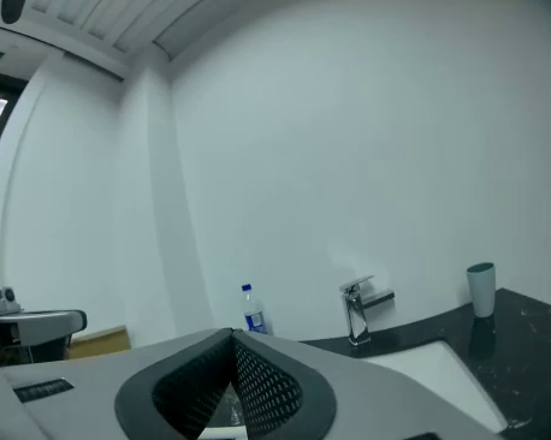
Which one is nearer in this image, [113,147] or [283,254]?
[283,254]

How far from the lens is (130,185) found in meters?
0.726

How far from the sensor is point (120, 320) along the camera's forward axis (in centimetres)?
61.9

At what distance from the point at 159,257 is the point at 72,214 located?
0.584m

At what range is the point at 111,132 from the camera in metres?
0.887

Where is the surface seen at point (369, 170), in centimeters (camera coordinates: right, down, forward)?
(35.0, -18.4, 66.0)

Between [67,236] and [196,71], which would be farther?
[196,71]

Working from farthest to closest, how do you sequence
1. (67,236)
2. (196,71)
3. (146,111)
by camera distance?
(196,71) → (146,111) → (67,236)

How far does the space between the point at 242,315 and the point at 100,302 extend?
0.709m

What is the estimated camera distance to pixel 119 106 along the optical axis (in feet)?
3.111

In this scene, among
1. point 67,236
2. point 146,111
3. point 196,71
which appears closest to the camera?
point 67,236

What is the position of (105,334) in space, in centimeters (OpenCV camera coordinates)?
(-76.5, 53.3, 50.8)

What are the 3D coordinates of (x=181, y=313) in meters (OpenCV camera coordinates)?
(-0.355, 0.363, 0.584)

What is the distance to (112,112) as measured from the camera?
92.8cm

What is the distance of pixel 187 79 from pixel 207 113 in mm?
469

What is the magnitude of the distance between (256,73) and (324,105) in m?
0.434

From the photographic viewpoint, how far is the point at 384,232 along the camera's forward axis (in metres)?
0.622

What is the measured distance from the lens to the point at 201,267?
2.552ft

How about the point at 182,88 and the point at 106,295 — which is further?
the point at 182,88

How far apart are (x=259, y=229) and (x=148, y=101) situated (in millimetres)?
989

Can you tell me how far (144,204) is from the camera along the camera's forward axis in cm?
66.7

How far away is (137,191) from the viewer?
0.696 meters

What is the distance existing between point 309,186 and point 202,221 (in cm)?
51.0
